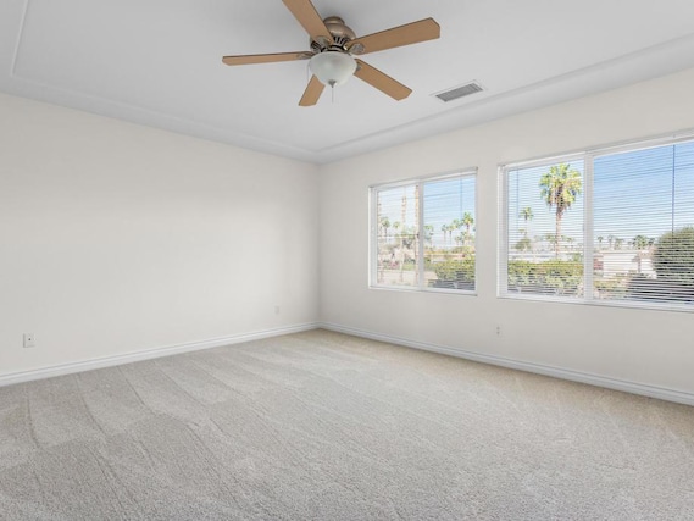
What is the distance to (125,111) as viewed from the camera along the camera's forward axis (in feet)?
12.6

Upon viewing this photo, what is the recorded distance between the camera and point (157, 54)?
110 inches

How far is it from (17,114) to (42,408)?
8.68ft

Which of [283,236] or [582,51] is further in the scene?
[283,236]

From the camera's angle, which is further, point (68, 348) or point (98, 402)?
point (68, 348)

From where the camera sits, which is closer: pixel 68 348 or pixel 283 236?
pixel 68 348

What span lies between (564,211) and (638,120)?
940 millimetres

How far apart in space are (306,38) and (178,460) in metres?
2.81

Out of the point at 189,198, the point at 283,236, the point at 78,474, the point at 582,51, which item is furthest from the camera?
the point at 283,236

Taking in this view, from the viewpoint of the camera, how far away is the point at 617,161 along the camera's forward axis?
3480 mm

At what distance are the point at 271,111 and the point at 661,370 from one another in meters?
4.22

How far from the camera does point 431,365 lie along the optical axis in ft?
13.4

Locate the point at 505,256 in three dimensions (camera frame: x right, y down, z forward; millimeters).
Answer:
(1721, -40, 4173)

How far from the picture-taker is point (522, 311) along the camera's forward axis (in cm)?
395

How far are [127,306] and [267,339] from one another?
5.92ft

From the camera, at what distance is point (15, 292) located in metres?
3.44

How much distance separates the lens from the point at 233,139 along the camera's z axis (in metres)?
4.76

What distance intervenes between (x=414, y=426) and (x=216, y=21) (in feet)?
9.83

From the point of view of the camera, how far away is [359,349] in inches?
186

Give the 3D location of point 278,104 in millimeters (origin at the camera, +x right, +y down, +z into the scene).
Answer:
(-675, -1538, 3740)

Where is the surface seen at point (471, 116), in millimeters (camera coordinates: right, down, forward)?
(1300, -1506, 4011)

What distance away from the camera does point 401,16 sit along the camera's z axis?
7.88 ft

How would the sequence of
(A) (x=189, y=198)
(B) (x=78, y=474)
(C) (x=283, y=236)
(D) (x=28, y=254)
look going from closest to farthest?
1. (B) (x=78, y=474)
2. (D) (x=28, y=254)
3. (A) (x=189, y=198)
4. (C) (x=283, y=236)
